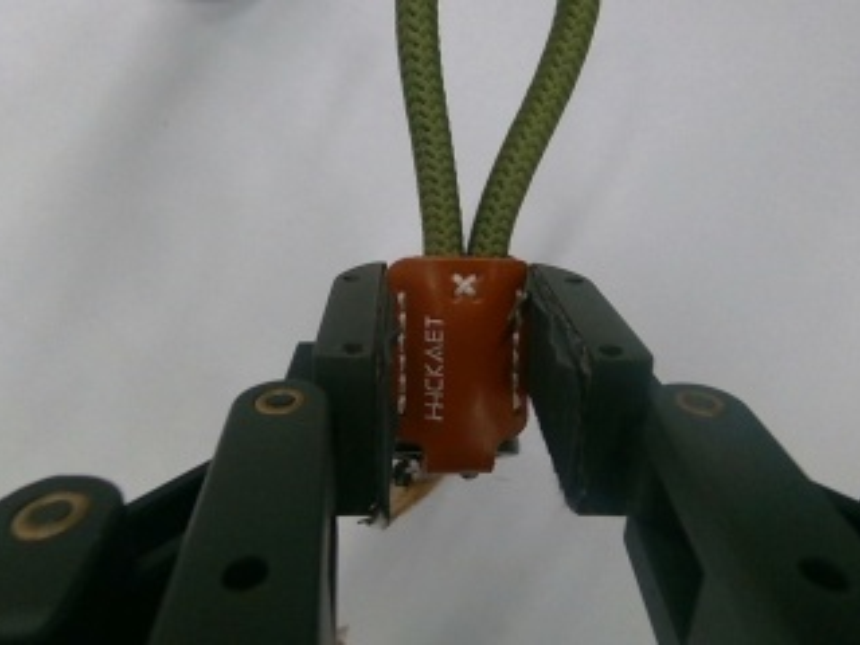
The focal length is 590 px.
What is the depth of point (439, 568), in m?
0.19
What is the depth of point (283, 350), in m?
0.20
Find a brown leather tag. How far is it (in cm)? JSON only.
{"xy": [455, 294], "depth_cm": 9.6}
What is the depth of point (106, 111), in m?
0.20
